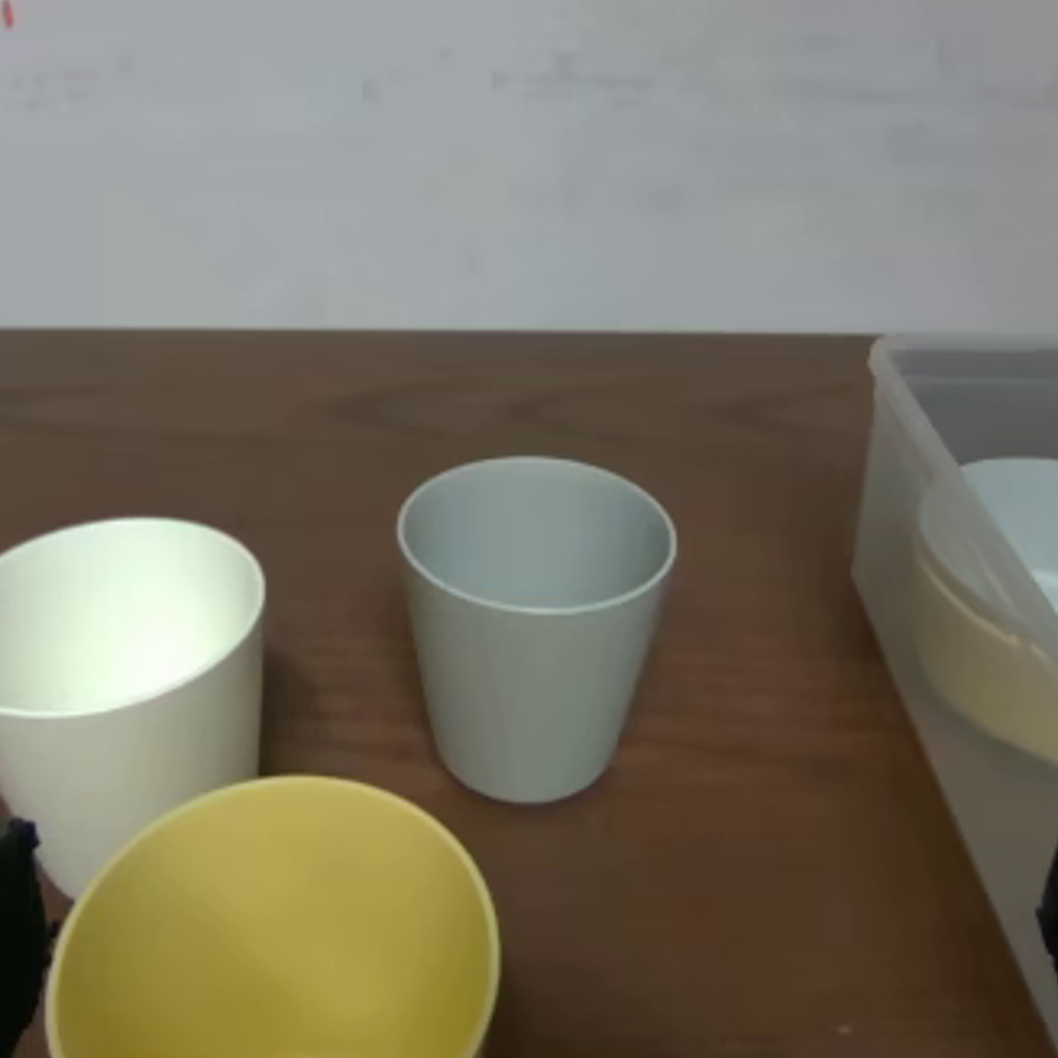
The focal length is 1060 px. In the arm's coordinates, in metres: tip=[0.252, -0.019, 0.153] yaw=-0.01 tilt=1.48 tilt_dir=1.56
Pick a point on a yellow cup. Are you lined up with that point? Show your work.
Yellow cup: pixel (276, 943)
Going straight down, the gripper lands: below the image
Error right in the image: about -0.046 m
Error up in the image: about 0.079 m
Image right, in the arm's axes = (cos(yaw), sin(yaw)) = (cos(-0.01), sin(-0.01)) = (1.000, -0.010)
Image up, in the arm's axes = (-sin(yaw), cos(yaw)) = (0.010, 1.000)
Move = error right * image right + error up * image up = -0.046 * (1.000, -0.010) + 0.079 * (0.010, 1.000) = (-0.045, 0.079) m
New position = tip + move = (0.252, -0.019) + (-0.045, 0.079) = (0.207, 0.060) m
Length of the move = sqrt((-0.045)^2 + 0.079^2) = 0.091 m
Lined up (within 0.02 m)? 0.091 >= 0.02, so no
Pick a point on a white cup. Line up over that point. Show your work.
White cup: pixel (98, 635)
Going straight down, the gripper lands: below the image
Error right in the image: about -0.112 m
Error up in the image: about 0.165 m
Image right, in the arm's axes = (cos(yaw), sin(yaw)) = (cos(-0.01), sin(-0.01)) = (1.000, -0.010)
Image up, in the arm's axes = (-sin(yaw), cos(yaw)) = (0.010, 1.000)
Move = error right * image right + error up * image up = -0.112 * (1.000, -0.010) + 0.165 * (0.010, 1.000) = (-0.110, 0.166) m
New position = tip + move = (0.252, -0.019) + (-0.110, 0.166) = (0.142, 0.147) m
Length of the move = sqrt((-0.110)^2 + 0.166^2) = 0.199 m
Lined up before moving (within 0.02 m)? 0.199 >= 0.02, so no
